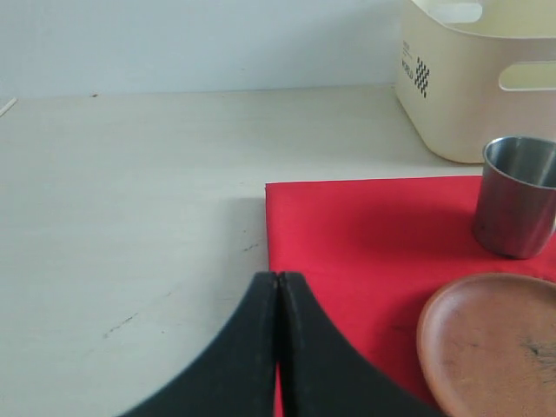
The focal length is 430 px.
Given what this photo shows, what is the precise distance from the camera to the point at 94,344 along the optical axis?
30.2 centimetres

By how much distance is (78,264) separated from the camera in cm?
36.6

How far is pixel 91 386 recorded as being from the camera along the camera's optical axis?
277 mm

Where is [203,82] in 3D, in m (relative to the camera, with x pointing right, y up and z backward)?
(-0.110, 0.160, -0.647)

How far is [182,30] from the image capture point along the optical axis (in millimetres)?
599

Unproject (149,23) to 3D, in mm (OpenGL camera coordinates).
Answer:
(-173, 228, -591)

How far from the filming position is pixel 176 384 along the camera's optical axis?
6.6 cm

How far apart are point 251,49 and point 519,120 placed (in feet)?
1.19

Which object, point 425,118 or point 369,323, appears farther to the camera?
point 425,118

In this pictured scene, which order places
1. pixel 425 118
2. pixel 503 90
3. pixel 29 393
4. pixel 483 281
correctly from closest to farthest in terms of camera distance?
1. pixel 29 393
2. pixel 483 281
3. pixel 503 90
4. pixel 425 118

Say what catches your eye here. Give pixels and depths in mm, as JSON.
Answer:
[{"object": "steel cup", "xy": [516, 196], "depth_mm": 314}]

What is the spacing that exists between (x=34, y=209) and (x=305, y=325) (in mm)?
422

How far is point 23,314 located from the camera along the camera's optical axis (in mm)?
324

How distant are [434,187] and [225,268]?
0.719 feet

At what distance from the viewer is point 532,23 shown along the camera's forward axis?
1.790 feet

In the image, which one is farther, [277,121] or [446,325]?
[277,121]

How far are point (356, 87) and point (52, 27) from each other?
43.9cm

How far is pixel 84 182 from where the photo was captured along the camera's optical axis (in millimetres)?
467
